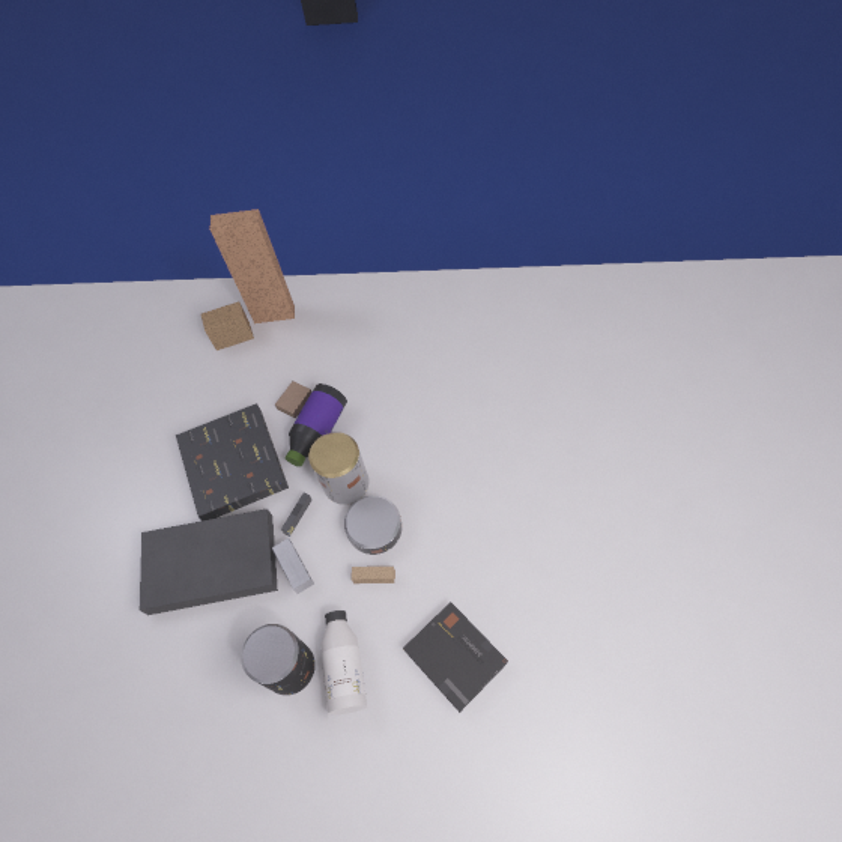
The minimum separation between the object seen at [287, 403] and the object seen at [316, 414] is 1.6 cm.
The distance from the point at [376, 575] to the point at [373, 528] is 6.8 cm.
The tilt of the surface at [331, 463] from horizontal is 0°.
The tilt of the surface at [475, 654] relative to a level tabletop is 0°.
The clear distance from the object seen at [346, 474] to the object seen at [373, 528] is 1.1 cm.
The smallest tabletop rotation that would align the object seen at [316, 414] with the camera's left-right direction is 67°.
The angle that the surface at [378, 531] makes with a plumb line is 90°.
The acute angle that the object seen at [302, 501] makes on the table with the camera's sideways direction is 63°.
